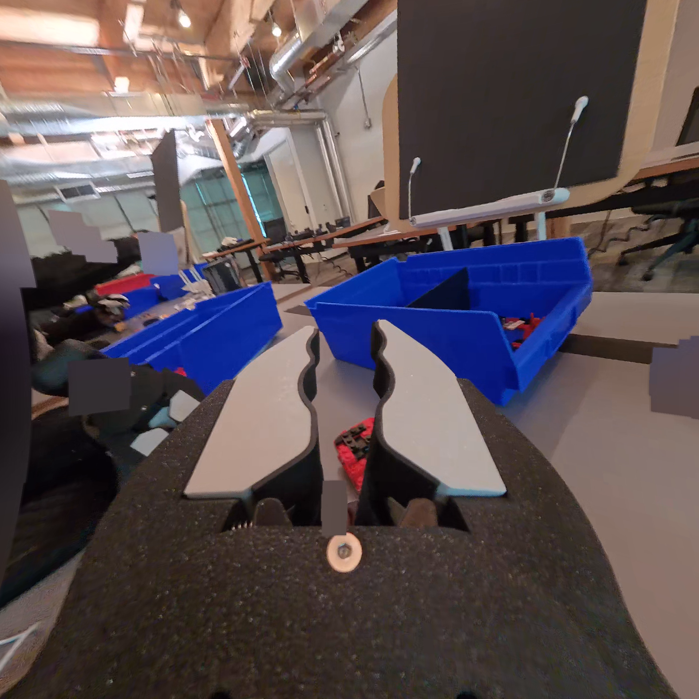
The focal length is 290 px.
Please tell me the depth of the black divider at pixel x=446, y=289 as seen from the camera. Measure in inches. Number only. 16.3
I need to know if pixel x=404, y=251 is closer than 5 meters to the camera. yes
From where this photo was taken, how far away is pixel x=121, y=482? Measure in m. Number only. 0.336
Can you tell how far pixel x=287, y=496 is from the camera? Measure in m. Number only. 0.071
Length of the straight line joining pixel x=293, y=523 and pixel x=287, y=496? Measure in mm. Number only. 175
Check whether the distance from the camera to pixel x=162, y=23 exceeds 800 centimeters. no
